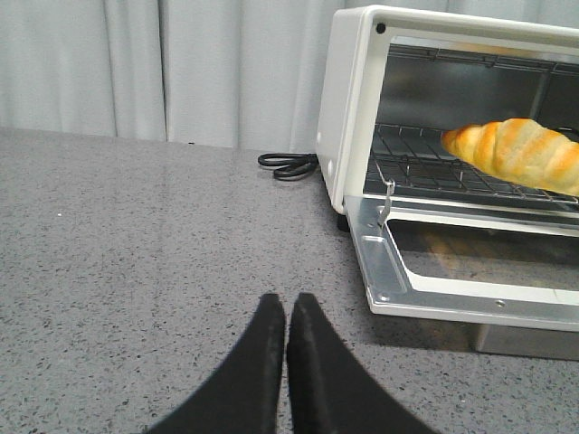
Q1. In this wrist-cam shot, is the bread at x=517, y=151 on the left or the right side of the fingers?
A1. Right.

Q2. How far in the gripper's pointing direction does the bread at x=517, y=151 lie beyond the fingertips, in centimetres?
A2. 26.7 cm.

